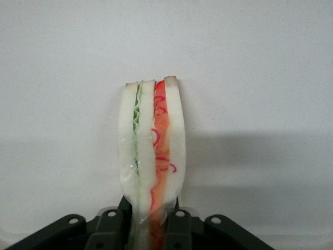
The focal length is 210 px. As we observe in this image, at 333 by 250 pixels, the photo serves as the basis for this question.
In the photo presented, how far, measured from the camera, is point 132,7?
0.192 m

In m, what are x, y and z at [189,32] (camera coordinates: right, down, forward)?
(0.021, -0.083, 0.190)

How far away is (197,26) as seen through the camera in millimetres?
189

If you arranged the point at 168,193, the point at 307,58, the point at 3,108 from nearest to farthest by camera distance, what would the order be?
the point at 168,193
the point at 307,58
the point at 3,108

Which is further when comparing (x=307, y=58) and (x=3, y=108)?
(x=3, y=108)

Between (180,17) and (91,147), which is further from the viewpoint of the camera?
(91,147)

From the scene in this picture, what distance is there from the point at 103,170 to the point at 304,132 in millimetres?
197

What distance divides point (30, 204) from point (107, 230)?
0.561 feet

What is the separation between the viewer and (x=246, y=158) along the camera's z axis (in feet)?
0.656

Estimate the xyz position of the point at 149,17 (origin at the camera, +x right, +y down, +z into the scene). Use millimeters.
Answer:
(-16, -97, 192)

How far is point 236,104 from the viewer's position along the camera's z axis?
0.195m

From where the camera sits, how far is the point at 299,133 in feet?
0.635

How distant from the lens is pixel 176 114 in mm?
146

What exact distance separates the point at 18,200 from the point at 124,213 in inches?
6.67

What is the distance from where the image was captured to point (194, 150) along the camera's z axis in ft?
0.665

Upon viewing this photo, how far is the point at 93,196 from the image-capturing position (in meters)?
0.216

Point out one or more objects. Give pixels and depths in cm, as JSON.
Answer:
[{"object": "sandwich", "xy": [152, 143], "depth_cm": 13.8}]

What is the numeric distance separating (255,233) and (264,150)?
0.283 ft
